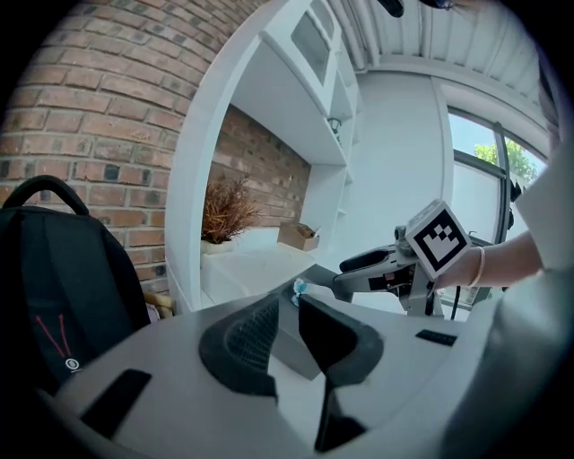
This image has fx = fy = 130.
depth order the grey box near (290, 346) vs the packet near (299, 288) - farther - the packet
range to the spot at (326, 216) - 761mm
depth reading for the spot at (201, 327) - 53mm
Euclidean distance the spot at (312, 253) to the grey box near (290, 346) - 579mm
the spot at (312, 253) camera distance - 699mm
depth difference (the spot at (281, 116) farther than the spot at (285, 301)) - 130mm
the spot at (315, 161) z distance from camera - 761mm
